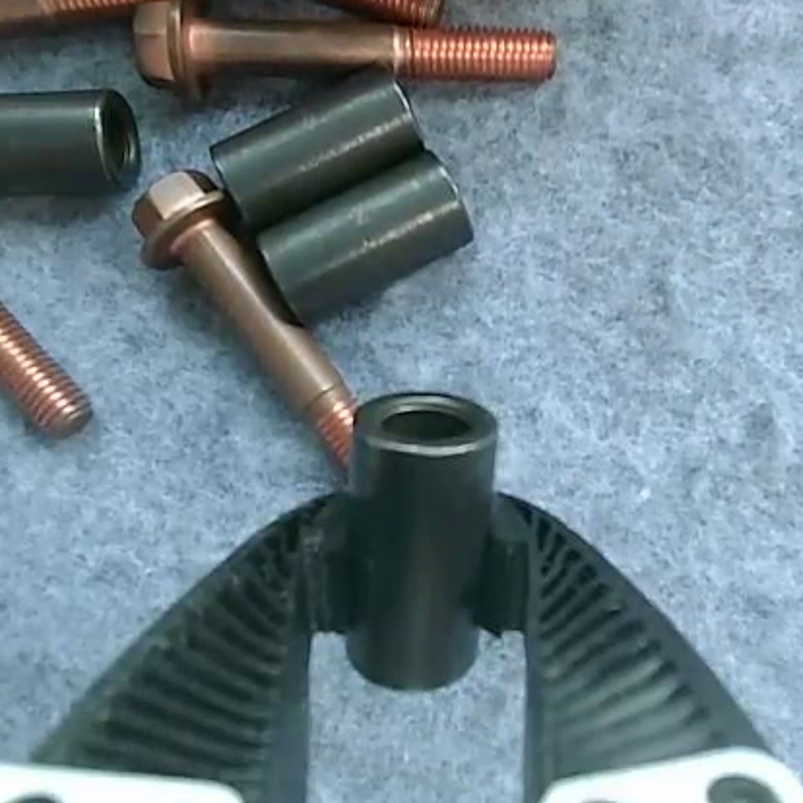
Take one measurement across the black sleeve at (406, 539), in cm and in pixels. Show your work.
Physical size ~ 1.6 cm
Endpoints: (357, 538), (485, 543)
Apparent size = sqrt((485 - 357)**2 + (543 - 538)**2) = 128 px
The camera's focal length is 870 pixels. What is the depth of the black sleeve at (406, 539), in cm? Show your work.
Distance from the camera = focal length * physical size / apparent size = 870 * 1.6 / 128 = 10.9 cm
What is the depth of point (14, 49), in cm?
16.6
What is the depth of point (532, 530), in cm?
11.8
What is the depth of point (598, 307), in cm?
16.0
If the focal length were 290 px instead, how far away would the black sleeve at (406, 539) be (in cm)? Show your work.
Distance from the camera = focal length * physical size / apparent size = 290 * 1.6 / 128 = 3.6 cm
